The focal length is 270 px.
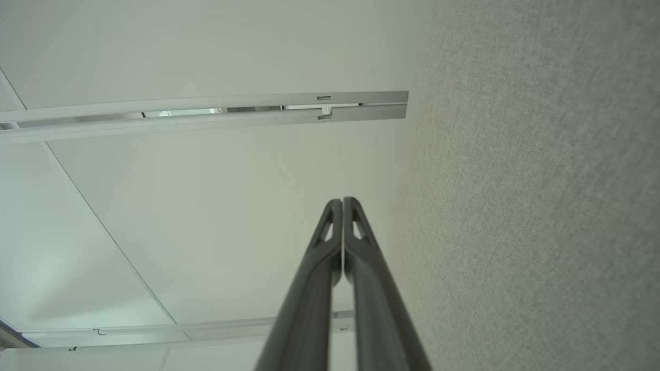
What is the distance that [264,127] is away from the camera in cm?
72.5

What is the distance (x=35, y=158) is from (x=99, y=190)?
0.578 ft

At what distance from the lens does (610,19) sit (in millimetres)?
109

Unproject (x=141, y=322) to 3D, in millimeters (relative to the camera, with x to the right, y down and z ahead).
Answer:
(-858, 625, 1192)

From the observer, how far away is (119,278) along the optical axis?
40.00 inches

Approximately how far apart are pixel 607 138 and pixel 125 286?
4.562ft

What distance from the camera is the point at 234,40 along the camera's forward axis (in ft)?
1.977

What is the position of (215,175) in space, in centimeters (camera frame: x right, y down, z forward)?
(-34.5, -3.1, 80.3)

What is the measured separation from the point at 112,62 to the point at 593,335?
0.899 metres

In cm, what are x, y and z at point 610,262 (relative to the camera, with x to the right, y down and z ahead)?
(13.2, 3.6, 11.8)

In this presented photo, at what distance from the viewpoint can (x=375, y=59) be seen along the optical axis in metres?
0.635

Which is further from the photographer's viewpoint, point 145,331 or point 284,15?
point 145,331

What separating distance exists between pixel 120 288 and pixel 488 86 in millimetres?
1378

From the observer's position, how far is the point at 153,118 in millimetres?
694

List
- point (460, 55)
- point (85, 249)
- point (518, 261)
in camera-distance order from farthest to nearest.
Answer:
point (85, 249) → point (460, 55) → point (518, 261)

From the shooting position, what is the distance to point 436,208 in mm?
298

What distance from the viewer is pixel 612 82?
0.366 ft

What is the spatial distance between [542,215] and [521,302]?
6.5 cm

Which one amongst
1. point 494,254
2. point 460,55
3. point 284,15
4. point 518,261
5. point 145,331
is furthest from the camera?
point 145,331

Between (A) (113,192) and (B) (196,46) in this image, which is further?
(A) (113,192)

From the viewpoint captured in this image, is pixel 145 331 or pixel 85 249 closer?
pixel 85 249

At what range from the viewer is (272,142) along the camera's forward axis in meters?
0.750

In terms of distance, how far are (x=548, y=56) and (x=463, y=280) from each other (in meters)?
0.194
